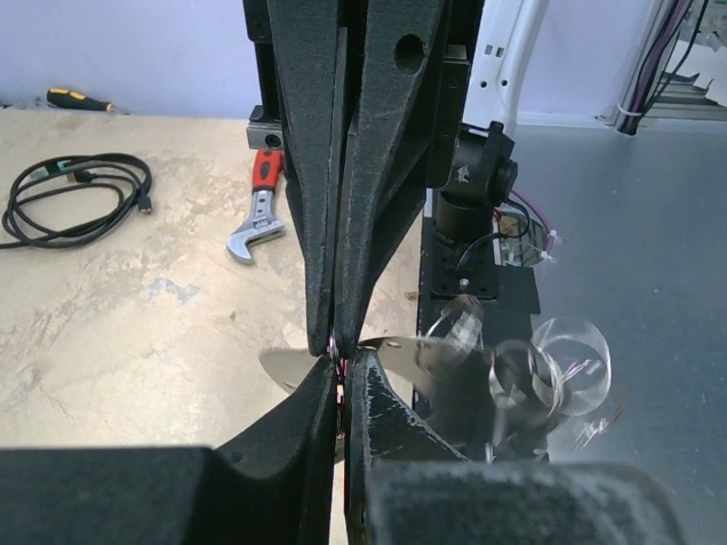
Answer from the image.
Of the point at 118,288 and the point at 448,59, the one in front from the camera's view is the point at 448,59.
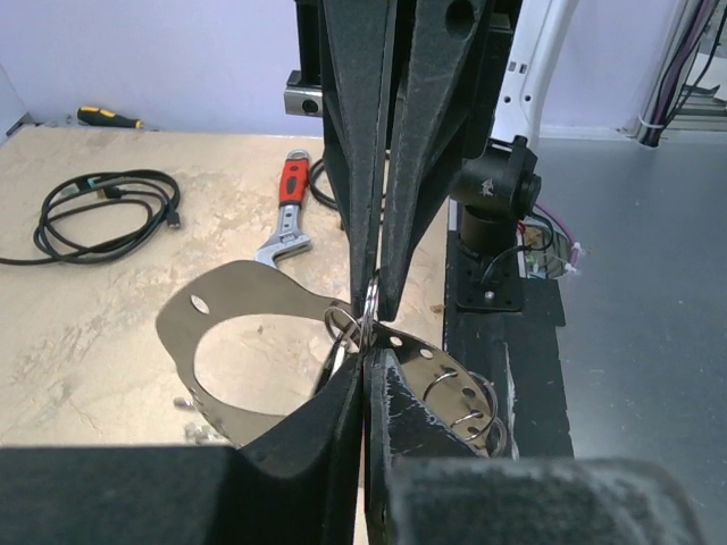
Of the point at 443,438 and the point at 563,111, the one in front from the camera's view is the point at 443,438.
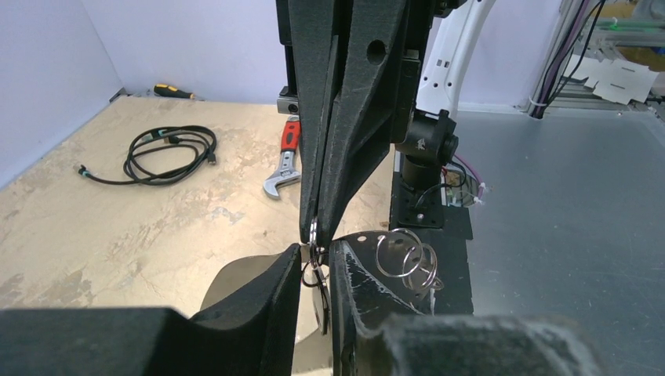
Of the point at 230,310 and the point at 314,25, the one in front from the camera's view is the point at 230,310.
